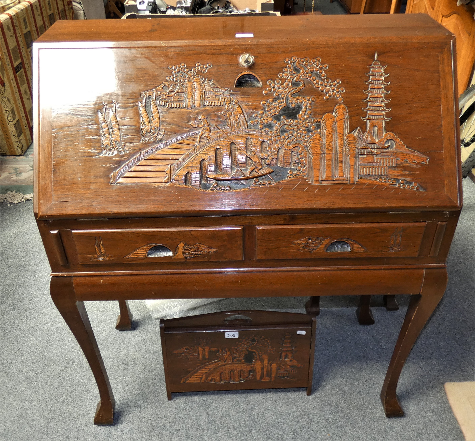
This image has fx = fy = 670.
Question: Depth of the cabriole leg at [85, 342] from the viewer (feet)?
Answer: 4.9 ft

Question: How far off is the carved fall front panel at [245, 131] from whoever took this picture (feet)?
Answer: 4.4 ft

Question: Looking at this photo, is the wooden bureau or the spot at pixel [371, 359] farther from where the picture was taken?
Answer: the spot at pixel [371, 359]

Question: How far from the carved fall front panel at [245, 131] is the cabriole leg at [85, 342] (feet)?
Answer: 2.0 ft

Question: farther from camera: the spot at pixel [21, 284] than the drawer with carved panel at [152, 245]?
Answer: yes

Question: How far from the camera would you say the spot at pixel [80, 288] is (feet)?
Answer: 4.6 ft

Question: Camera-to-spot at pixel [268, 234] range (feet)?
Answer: 4.4 ft

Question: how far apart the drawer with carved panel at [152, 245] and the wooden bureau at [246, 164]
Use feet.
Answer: 0.8 ft

